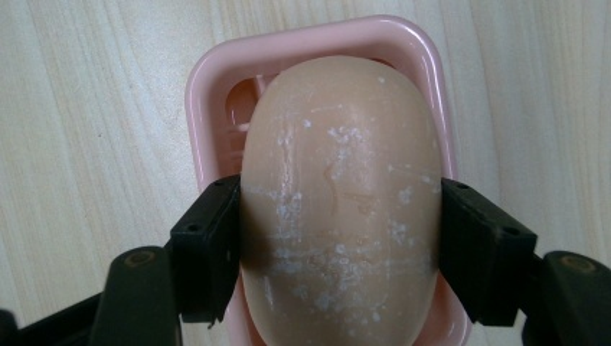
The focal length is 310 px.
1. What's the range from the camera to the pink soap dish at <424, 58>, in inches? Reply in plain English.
From the lens, the pink soap dish at <424, 58> is about 3.7 in away.
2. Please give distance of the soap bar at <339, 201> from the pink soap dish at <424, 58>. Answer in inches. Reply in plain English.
Taking depth into account, the soap bar at <339, 201> and the pink soap dish at <424, 58> are 2.1 in apart.
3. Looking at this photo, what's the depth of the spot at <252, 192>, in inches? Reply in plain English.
The spot at <252, 192> sits 3.0 in from the camera.
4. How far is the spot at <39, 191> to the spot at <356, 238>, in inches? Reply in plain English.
The spot at <39, 191> and the spot at <356, 238> are 5.7 in apart.
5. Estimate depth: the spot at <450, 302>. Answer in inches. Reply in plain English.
Looking through the camera, the spot at <450, 302> is about 3.7 in away.
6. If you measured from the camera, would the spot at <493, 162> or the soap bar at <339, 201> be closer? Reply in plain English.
Out of the spot at <493, 162> and the soap bar at <339, 201>, closest to the camera is the soap bar at <339, 201>.
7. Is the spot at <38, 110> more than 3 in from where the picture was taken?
yes
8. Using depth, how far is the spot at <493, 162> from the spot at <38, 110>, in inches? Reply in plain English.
The spot at <38, 110> lies at a distance from the spot at <493, 162> of about 7.7 in.
